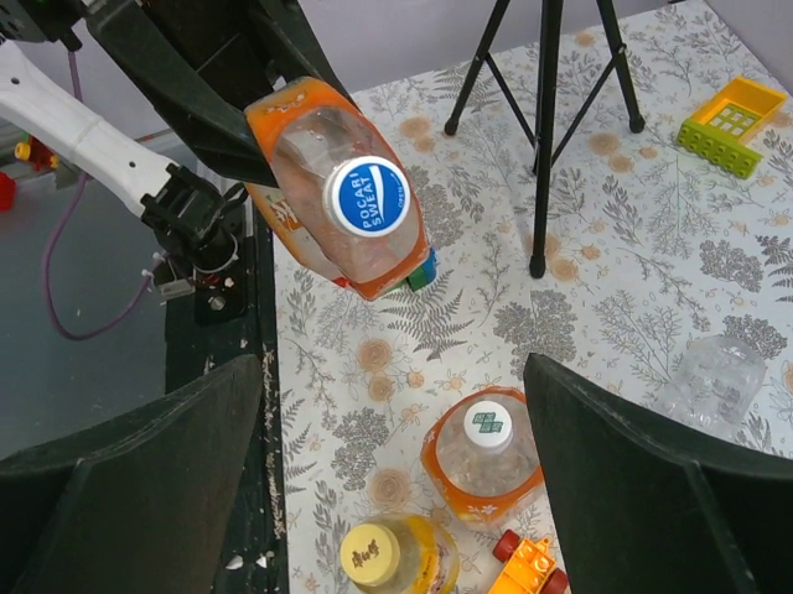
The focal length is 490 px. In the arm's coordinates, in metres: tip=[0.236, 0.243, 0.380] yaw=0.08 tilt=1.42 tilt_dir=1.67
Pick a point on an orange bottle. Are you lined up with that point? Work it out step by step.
Orange bottle: at (345, 217)
Going straight down, the gripper lands at: (451, 493)
Gap right in the image ~ -0.017 m
Gap up in the image ~ 0.056 m
Image right, in the arm's axes = (cos(yaw), sin(yaw)) = (cos(0.08), sin(0.08)) = (0.997, 0.080)
Image up, in the arm's axes = (-sin(yaw), cos(yaw)) = (-0.080, 0.997)
Move = gap right * image right + gap up * image up = -0.017 * (0.997, 0.080) + 0.056 * (-0.080, 0.997) = (-0.021, 0.054) m
Goal = tip + move = (0.236, 0.243) + (-0.021, 0.054) = (0.215, 0.297) m
Distance to move = sqrt((-0.021)**2 + 0.054**2) = 0.058 m
Lined up (within 0.02 m)? 0.058 >= 0.02, so no
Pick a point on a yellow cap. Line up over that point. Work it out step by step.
Yellow cap: at (369, 545)
Going straight down, the gripper lands at: (451, 493)
Gap right in the image ~ -0.040 m
Gap up in the image ~ -0.037 m
Image right, in the arm's axes = (cos(yaw), sin(yaw)) = (cos(0.08), sin(0.08)) = (0.997, 0.080)
Image up, in the arm's axes = (-sin(yaw), cos(yaw)) = (-0.080, 0.997)
Move = gap right * image right + gap up * image up = -0.040 * (0.997, 0.080) + (-0.037) * (-0.080, 0.997) = (-0.037, -0.040) m
Goal = tip + move = (0.236, 0.243) + (-0.037, -0.040) = (0.199, 0.203) m
Distance to move = sqrt((-0.037)**2 + (-0.040)**2) = 0.054 m
Lined up already (within 0.02 m)? 0.054 >= 0.02, so no
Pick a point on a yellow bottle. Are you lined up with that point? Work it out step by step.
Yellow bottle: at (398, 553)
Going straight down, the gripper lands at: (451, 493)
Gap right in the image ~ -0.026 m
Gap up in the image ~ -0.041 m
Image right, in the arm's axes = (cos(yaw), sin(yaw)) = (cos(0.08), sin(0.08)) = (0.997, 0.080)
Image up, in the arm's axes = (-sin(yaw), cos(yaw)) = (-0.080, 0.997)
Move = gap right * image right + gap up * image up = -0.026 * (0.997, 0.080) + (-0.041) * (-0.080, 0.997) = (-0.023, -0.043) m
Goal = tip + move = (0.236, 0.243) + (-0.023, -0.043) = (0.213, 0.200) m
Distance to move = sqrt((-0.023)**2 + (-0.043)**2) = 0.049 m
Lined up (within 0.02 m)? 0.049 >= 0.02, so no
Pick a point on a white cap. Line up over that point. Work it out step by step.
White cap: at (488, 421)
Going straight down, the gripper lands at: (451, 493)
Gap right in the image ~ 0.029 m
Gap up in the image ~ 0.031 m
Image right, in the arm's axes = (cos(yaw), sin(yaw)) = (cos(0.08), sin(0.08)) = (0.997, 0.080)
Image up, in the arm's axes = (-sin(yaw), cos(yaw)) = (-0.080, 0.997)
Move = gap right * image right + gap up * image up = 0.029 * (0.997, 0.080) + 0.031 * (-0.080, 0.997) = (0.026, 0.033) m
Goal = tip + move = (0.236, 0.243) + (0.026, 0.033) = (0.262, 0.276) m
Distance to move = sqrt(0.026**2 + 0.033**2) = 0.042 m
Lined up already (within 0.02 m)? 0.042 >= 0.02, so no
